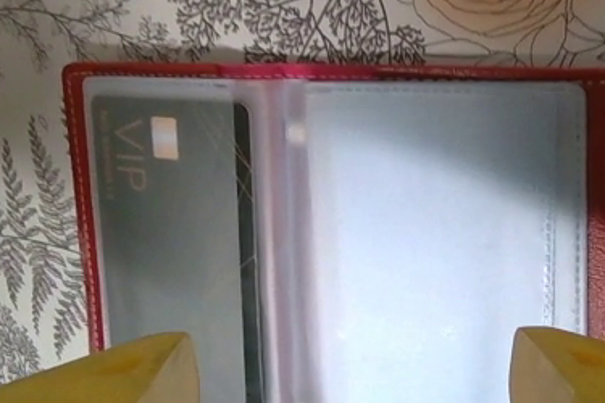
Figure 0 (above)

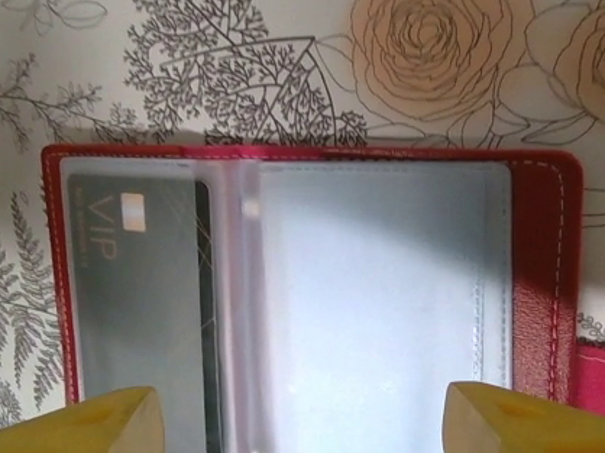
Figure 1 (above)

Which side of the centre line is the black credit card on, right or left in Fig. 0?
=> left
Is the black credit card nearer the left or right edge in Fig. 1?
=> left
